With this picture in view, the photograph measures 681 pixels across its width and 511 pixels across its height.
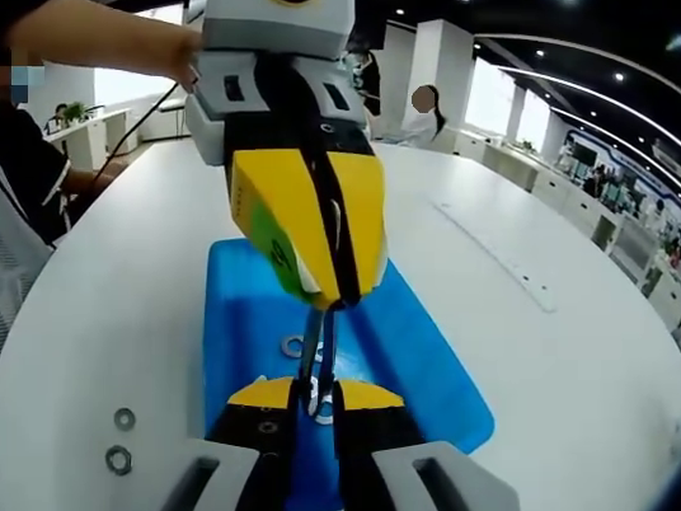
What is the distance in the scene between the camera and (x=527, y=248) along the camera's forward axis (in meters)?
0.385

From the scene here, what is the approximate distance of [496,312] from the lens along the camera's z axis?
9.44 inches

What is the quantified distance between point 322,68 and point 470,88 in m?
4.984

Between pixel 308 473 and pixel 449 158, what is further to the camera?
pixel 449 158

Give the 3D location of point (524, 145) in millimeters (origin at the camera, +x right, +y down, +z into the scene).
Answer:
(3727, -2187, 4128)

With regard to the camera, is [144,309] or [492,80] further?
[492,80]

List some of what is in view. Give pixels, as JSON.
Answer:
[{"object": "tweezers", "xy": [313, 348]}]

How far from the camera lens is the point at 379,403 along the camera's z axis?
0.272 feet

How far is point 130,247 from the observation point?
0.746ft

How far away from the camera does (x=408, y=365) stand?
0.153 metres

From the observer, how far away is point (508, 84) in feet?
12.209

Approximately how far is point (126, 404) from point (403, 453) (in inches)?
6.36

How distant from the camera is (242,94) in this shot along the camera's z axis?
0.085 m

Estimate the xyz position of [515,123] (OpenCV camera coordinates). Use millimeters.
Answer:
(3688, -2710, 4214)

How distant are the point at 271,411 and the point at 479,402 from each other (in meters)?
0.095

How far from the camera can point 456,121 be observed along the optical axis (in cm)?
367.3

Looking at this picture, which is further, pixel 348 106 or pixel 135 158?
pixel 135 158

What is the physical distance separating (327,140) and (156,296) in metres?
0.191
